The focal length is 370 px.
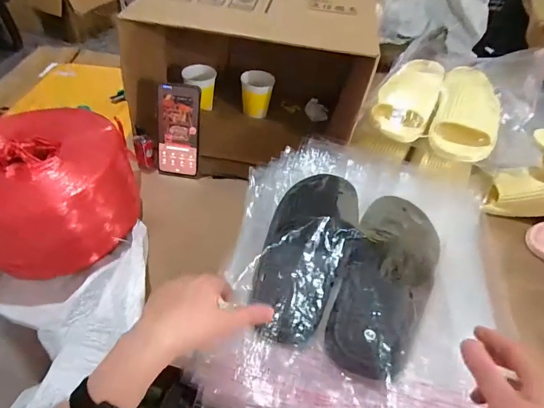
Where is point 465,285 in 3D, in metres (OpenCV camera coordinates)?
(0.263, 0.112, 0.531)

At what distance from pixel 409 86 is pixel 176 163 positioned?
1.483ft

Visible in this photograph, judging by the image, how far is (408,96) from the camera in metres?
0.711

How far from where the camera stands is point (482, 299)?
1.715ft

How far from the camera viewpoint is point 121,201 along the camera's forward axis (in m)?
0.558

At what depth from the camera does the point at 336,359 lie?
1.429 ft

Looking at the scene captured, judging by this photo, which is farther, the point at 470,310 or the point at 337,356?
the point at 470,310

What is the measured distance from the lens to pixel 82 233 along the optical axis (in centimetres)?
50.9

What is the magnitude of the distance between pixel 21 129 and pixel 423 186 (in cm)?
67.3

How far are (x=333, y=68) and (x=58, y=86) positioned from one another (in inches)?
26.60

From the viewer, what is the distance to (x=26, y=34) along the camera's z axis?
7.265 ft

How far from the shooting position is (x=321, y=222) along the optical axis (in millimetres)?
495

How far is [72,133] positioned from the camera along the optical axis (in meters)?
0.547

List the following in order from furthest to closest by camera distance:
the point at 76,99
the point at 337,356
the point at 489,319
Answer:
the point at 76,99 > the point at 489,319 > the point at 337,356

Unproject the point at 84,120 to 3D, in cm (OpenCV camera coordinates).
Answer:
(-29.1, -12.8, 56.2)

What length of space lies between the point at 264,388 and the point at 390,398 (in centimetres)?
13.8

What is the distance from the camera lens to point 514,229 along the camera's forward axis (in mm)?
714

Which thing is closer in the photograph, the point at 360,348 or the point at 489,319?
the point at 360,348

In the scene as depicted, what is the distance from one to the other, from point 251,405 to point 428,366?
212 mm

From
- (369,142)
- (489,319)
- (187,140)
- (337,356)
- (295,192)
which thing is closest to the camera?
(337,356)

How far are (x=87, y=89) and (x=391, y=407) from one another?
99.0cm

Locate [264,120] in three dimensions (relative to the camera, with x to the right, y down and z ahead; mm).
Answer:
(-20, -183, 834)

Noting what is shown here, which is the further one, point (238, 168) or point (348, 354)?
point (238, 168)
